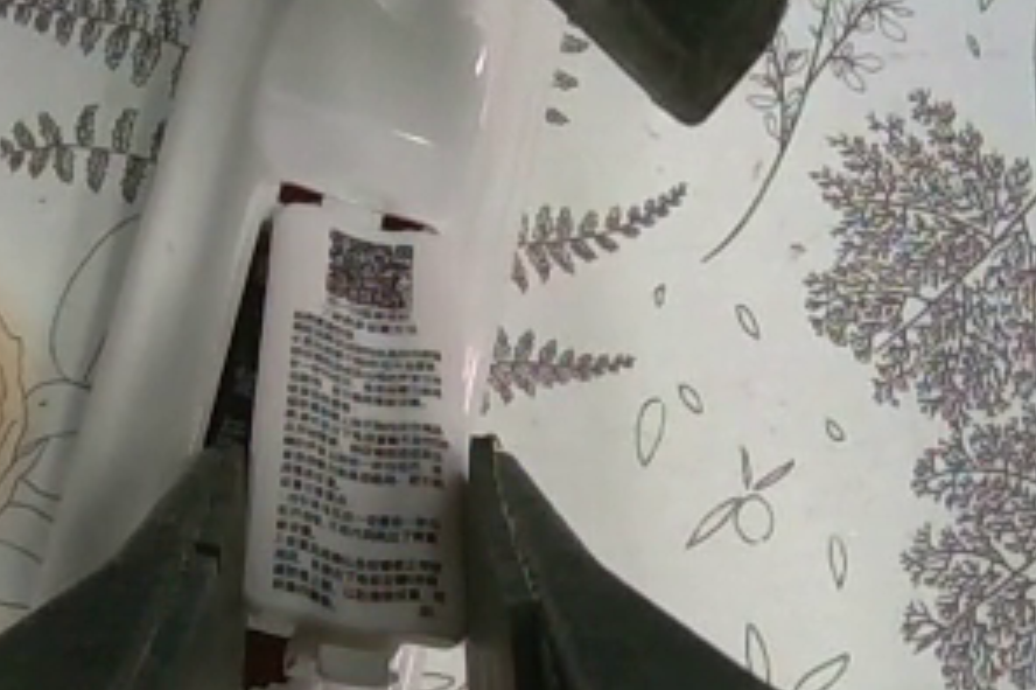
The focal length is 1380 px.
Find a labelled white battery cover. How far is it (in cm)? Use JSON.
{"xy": [362, 401], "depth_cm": 15.2}
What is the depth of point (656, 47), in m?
0.117
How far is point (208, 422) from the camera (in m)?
0.166
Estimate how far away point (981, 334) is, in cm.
21.8
